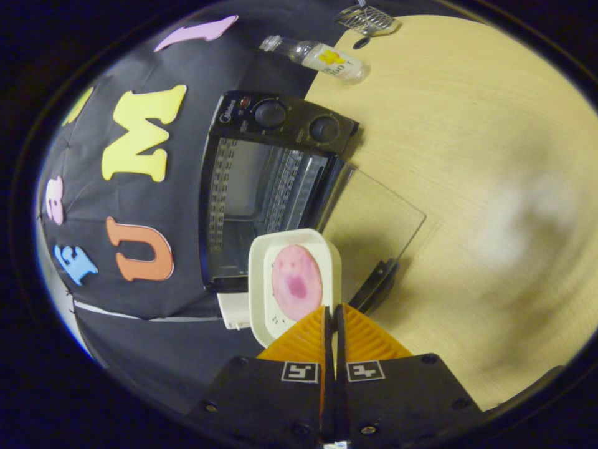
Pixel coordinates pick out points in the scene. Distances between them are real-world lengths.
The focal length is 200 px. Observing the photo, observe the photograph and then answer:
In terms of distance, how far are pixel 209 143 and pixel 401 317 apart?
1.045ft

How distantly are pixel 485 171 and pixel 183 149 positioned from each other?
2.300 ft

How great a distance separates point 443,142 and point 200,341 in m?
1.082

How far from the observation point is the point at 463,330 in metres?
0.114

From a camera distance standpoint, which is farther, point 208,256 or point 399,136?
point 208,256

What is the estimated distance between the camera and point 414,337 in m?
0.163

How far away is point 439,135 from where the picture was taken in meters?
0.149

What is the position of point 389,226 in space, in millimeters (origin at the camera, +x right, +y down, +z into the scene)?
(103, 2, 214)

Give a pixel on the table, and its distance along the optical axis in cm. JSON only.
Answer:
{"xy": [490, 156], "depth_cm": 10.2}

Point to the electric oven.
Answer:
(260, 188)

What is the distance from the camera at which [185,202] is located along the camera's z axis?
584mm

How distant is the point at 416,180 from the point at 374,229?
0.087m

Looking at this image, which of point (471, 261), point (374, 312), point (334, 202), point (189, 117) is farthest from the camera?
point (189, 117)

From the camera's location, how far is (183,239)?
651 millimetres

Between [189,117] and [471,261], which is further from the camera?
[189,117]

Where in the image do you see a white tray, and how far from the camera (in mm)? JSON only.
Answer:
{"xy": [294, 284], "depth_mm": 179}

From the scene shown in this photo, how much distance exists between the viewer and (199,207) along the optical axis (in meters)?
0.245

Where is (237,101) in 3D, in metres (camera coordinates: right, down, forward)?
(-0.074, -0.151, 0.172)

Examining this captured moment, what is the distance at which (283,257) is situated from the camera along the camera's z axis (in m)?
0.202

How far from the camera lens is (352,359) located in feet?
0.235
